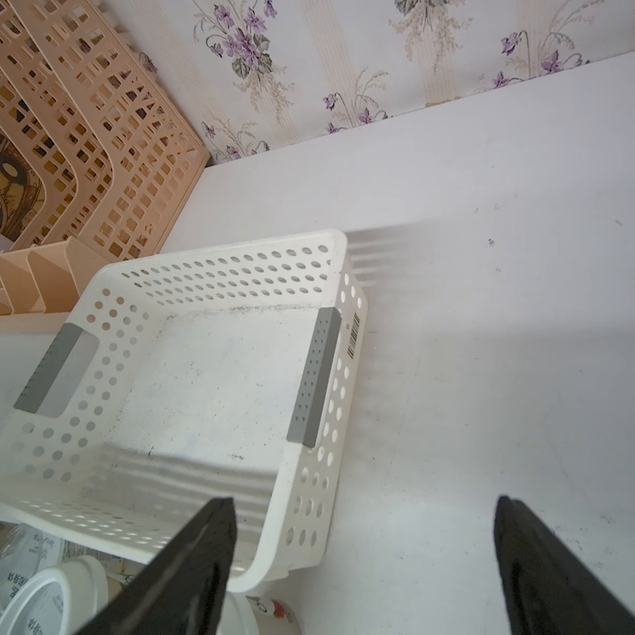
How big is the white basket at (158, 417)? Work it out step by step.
Real span ≈ 22.2 cm
Edge pixels: (134, 559), (233, 245)
Apparent span = √((233 - 134)² + (559 - 245)²) = 329 px
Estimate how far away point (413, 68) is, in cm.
45.9
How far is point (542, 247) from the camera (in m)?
0.291
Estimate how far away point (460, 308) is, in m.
0.291
